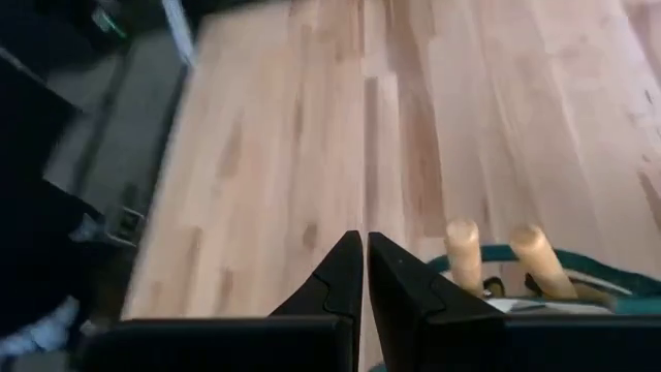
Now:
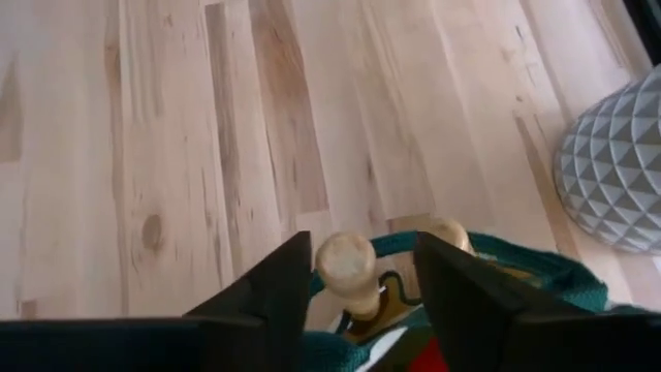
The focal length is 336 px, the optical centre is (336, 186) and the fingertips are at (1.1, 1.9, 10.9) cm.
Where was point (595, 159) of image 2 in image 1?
out of view
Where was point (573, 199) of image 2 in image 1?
out of view
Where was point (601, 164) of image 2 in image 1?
out of view
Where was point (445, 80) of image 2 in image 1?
[563, 137]
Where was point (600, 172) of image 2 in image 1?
out of view
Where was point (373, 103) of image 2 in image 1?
[493, 156]
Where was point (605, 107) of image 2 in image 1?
out of view
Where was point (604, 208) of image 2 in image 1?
out of view
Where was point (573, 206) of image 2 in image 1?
out of view
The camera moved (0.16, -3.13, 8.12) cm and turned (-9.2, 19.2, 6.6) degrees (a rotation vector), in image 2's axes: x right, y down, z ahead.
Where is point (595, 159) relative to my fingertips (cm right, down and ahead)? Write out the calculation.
Match in image 1: out of view, so can't triangulate
Estimated depth ≈ 23.3 cm
Right of the camera ≈ 18.2 cm
Down from the camera ≈ -1.9 cm
Offset = (right, down, depth) − fingertips = (18.2, -1.9, 23.3) − (1.1, 1.9, 10.9) = (17.1, -3.8, 12.4) cm
Would closing now pinch that exact spot? no
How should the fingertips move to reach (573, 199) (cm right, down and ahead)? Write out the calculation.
Match in image 1: out of view, so can't triangulate
Estimated depth ≈ 26.0 cm
Right of the camera ≈ 18.5 cm
Down from the camera ≈ 1.1 cm
Offset = (right, down, depth) − fingertips = (18.5, 1.1, 26.0) − (1.1, 1.9, 10.9) = (17.4, -0.8, 15.1) cm
Would closing now pinch that exact spot? no
